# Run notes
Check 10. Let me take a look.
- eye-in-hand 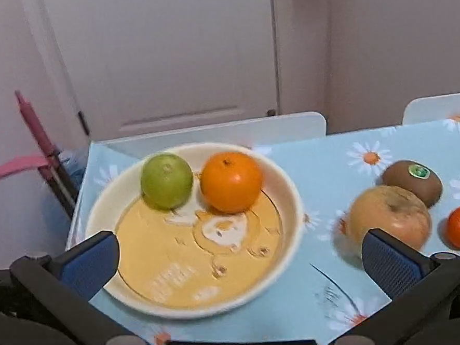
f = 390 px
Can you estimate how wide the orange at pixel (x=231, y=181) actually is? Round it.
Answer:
roughly 6 centimeters
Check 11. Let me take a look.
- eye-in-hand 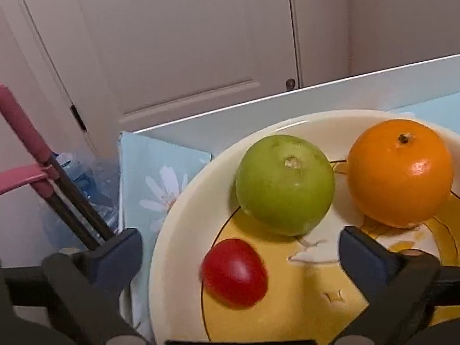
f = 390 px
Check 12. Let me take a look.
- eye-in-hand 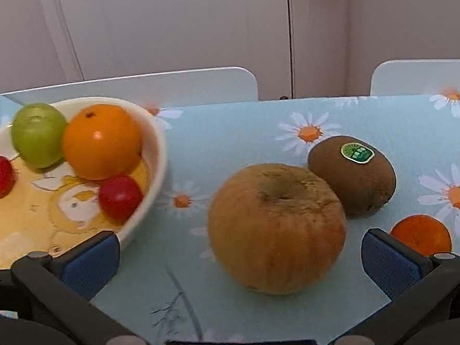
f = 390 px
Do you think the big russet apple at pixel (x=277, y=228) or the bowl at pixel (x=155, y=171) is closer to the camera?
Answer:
the big russet apple
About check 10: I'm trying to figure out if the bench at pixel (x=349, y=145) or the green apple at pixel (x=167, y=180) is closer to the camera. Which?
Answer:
the green apple
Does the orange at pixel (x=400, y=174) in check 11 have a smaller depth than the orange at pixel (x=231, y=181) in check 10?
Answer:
yes
